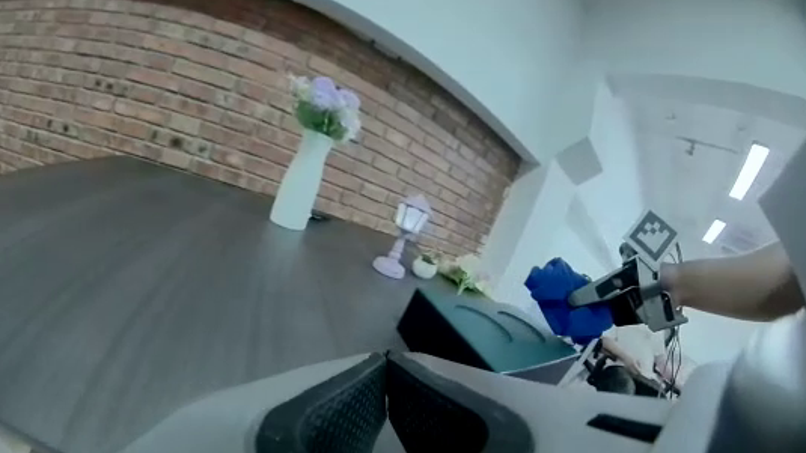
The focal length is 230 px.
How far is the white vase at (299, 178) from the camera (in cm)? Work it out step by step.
Real size ≈ 8.4 cm
Endpoints: (284, 174), (319, 185)
Size in the image = √((319 - 284)² + (185 - 174)²) = 37 px
Distance from the camera = focal length · real size / size in the image = 230 · 8.4 / 37 = 52.2 cm
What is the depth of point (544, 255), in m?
1.225
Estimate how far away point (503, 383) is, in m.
0.073
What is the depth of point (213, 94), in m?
0.561
